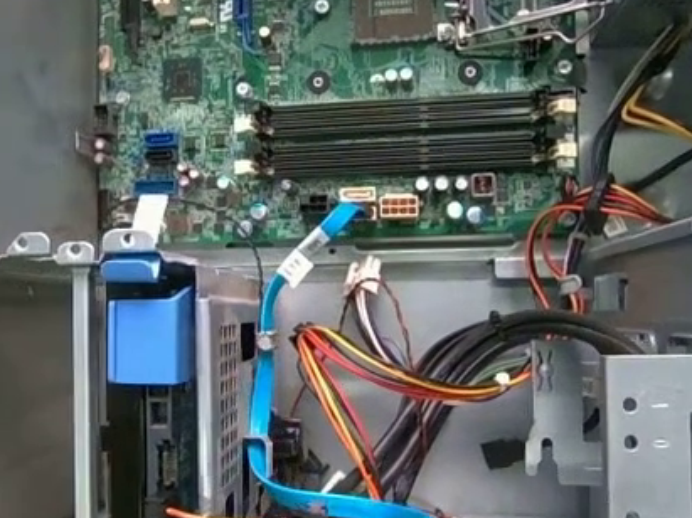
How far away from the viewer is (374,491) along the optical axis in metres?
0.268

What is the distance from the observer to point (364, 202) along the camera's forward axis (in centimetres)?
33.2

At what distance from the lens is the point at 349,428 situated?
0.905 ft

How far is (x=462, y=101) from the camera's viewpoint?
1.098 feet

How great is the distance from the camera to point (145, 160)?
0.349 meters

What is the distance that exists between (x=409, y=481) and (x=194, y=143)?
204 mm

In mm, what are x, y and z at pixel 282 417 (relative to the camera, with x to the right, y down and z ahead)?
(-33, 82, 340)

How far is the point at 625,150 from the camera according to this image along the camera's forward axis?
34.1 centimetres

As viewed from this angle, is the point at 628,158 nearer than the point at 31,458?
No

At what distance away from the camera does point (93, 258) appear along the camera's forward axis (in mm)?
201

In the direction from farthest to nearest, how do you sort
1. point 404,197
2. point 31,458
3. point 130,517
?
point 404,197
point 31,458
point 130,517

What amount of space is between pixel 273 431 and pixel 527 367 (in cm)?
12.0

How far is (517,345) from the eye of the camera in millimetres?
295

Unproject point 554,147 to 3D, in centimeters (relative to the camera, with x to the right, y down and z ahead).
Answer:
(9.5, -5.1, 31.8)

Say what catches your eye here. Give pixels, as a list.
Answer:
- light blue flat data cable [288,274]

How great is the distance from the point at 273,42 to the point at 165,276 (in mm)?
187

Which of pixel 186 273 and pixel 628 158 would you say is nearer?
pixel 186 273

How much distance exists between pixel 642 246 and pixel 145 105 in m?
0.249
